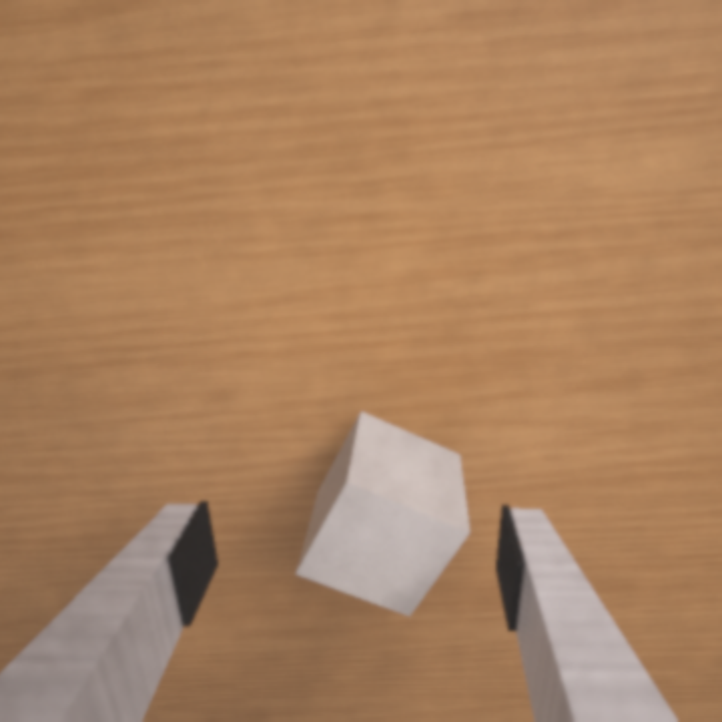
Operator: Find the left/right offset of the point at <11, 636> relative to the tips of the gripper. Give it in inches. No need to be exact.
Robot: 4in left
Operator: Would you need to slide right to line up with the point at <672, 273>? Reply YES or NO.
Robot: YES
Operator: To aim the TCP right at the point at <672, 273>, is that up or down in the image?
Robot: up
